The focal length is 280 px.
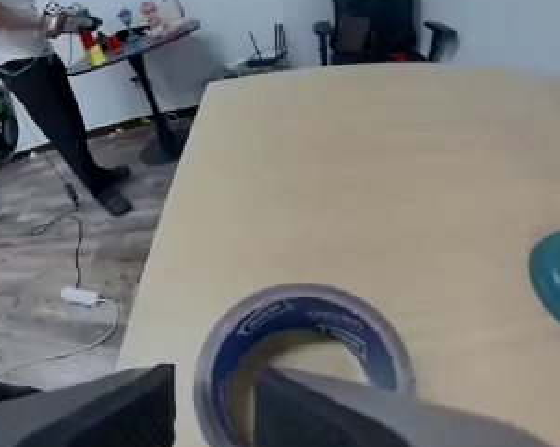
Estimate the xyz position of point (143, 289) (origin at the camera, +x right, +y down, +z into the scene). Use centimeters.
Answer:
(-10.1, 5.0, 18.7)

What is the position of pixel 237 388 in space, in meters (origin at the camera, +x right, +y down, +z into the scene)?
(-0.021, 0.095, 0.144)

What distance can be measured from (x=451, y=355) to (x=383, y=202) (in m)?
0.127

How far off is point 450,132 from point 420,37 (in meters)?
1.551

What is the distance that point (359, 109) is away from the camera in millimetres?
344

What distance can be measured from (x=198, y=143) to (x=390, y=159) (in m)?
0.214

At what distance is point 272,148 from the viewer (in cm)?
29.6

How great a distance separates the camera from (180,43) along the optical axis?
157.7 cm

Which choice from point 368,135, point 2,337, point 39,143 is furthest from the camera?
point 39,143

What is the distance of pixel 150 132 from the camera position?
1905 millimetres

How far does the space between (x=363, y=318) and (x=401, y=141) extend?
0.755ft

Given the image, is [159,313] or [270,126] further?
[270,126]

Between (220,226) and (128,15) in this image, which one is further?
(128,15)

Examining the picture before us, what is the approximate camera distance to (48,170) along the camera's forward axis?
1756 millimetres

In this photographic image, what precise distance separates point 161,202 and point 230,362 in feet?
4.537

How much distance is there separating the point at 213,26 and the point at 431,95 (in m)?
1.699

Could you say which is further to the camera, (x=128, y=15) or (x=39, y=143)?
(x=39, y=143)

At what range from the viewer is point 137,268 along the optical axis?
3.581 ft

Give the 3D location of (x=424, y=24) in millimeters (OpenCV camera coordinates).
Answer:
(771, -976, 1212)

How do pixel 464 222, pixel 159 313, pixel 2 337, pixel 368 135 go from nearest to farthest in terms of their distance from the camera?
pixel 159 313 → pixel 464 222 → pixel 368 135 → pixel 2 337

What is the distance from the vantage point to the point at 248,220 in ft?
0.752

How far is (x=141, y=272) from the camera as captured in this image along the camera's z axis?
1.078 metres

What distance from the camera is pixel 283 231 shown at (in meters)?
0.219
